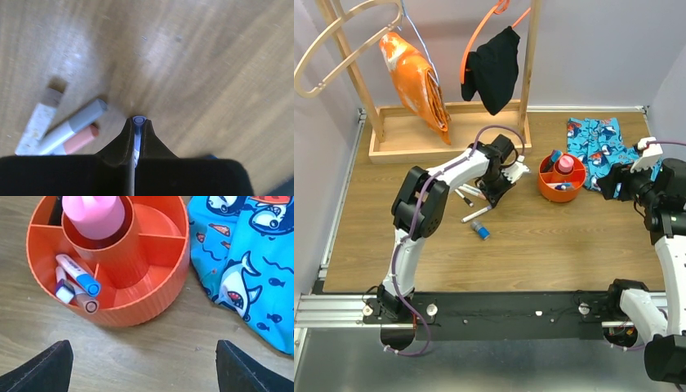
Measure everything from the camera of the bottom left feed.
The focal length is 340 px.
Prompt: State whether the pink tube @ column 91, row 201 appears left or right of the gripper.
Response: left

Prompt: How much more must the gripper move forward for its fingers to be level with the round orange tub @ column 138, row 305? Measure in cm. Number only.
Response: 10.7

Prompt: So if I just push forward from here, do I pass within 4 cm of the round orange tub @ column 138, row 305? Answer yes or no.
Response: no

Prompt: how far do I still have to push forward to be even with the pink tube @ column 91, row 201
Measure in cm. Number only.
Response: 13.1

